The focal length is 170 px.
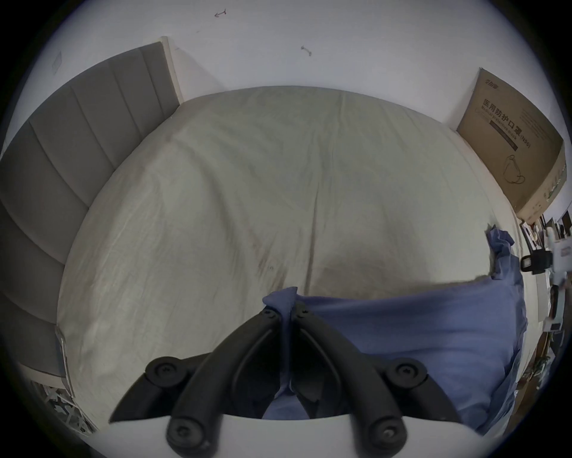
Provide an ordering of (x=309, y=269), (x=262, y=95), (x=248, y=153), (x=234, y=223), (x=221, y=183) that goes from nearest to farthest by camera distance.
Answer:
(x=309, y=269) → (x=234, y=223) → (x=221, y=183) → (x=248, y=153) → (x=262, y=95)

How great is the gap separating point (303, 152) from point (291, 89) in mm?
467

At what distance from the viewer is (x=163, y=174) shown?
10.00 inches

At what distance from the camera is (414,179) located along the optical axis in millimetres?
243

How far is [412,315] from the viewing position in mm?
137

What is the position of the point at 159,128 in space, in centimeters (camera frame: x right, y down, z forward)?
(-44.2, -35.4, 40.9)

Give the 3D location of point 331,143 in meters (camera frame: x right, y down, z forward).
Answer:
(0.085, -0.163, 0.285)

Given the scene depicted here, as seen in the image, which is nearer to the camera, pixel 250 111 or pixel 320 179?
pixel 320 179

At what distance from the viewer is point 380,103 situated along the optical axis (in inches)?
19.01

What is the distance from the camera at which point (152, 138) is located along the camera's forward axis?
364 mm

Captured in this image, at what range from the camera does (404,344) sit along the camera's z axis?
0.406 feet

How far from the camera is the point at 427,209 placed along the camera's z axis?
0.209m

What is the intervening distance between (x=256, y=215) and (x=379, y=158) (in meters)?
0.248

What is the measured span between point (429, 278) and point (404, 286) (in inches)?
1.82

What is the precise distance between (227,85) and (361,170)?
28.64 inches

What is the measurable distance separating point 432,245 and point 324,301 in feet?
0.582

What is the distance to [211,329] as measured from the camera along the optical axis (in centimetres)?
13.8

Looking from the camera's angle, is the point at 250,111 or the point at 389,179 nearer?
the point at 389,179

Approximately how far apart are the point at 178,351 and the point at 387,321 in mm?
218

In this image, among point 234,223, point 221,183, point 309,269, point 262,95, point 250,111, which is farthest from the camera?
point 262,95

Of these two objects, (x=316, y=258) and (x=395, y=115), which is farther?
(x=395, y=115)

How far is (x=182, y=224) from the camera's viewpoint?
0.648ft

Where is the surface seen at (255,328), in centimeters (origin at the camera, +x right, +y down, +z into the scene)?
(-1.6, 5.0, 7.6)
